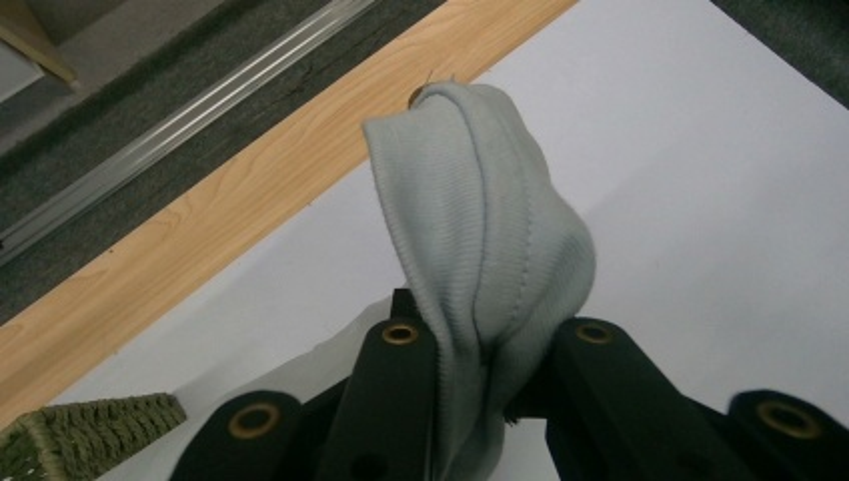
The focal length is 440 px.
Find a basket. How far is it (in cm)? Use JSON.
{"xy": [69, 441], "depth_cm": 23.8}
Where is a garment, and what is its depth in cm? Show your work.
Position in the image: (491, 237)
Endpoints: (414, 290), (594, 252)
Size in pixels = sqrt((594 - 414)**2 + (290 - 252)**2) = 184 px
Physical size ~ 3.5 cm
Depth = focal length * physical size / size in pixels = 440 * 3.5 / 184 = 8.4 cm
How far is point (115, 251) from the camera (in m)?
0.399
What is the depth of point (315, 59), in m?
1.140
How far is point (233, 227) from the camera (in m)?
0.396
